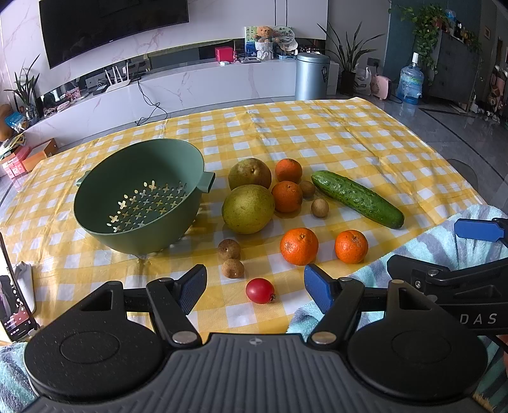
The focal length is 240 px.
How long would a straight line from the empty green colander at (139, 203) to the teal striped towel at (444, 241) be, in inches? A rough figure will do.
17
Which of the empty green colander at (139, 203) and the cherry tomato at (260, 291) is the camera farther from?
empty green colander
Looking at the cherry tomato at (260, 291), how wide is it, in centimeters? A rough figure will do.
3
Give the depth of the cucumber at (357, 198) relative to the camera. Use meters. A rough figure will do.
0.32
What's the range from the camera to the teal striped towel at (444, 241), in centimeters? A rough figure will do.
18
